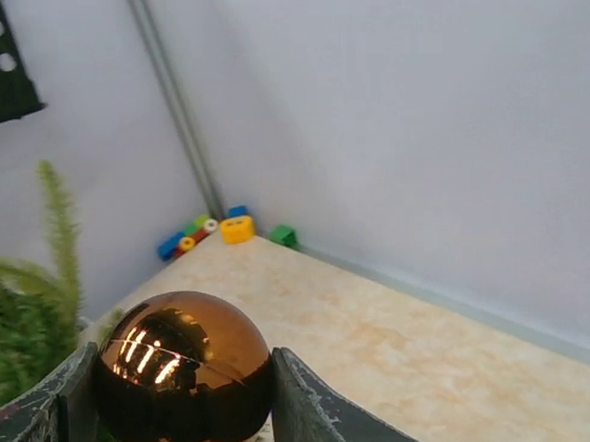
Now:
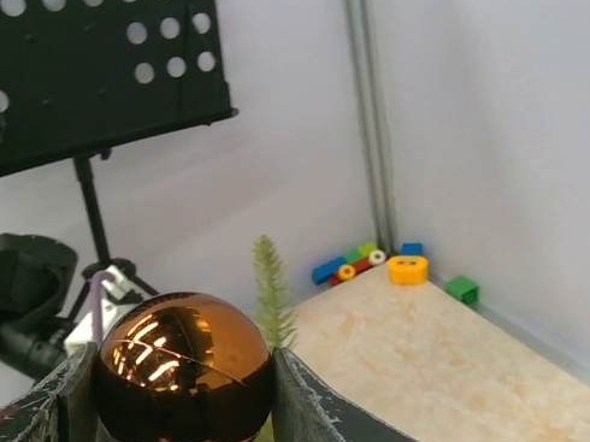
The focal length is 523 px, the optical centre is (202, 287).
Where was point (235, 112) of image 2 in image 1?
[44, 106]
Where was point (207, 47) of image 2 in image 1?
[4, 49]
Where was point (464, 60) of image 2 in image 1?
[232, 37]
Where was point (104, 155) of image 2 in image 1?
out of view
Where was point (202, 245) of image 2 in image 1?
[46, 240]
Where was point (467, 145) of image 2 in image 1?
[254, 108]
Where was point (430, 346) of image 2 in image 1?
[263, 286]
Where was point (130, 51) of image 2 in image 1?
out of view
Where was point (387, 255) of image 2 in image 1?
[218, 222]
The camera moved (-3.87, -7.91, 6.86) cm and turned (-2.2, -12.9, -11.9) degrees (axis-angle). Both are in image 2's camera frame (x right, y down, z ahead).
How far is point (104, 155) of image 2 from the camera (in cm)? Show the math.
In image 1: out of view, so can't triangulate
Estimated depth ≈ 62.5 cm
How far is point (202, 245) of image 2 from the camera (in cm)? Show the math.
In image 1: (46, 240)
Lens distortion: small
Without the rotation = (46, 240) rotated by (2.2, 12.9, 11.9) degrees = (181, 204)
Disparity in y = 204 - 245 = -41 px
Pixels from centre = 204 - 287 = -83 px
Depth = (focal length × move down - pixels from centre × move ahead) / disparity = (523 × (-7.91) - (-83) × 6.86) / (-41) = (-4136.93 - (-569.38)) / (-41) = -3567.55 / (-41) = 87.0 cm
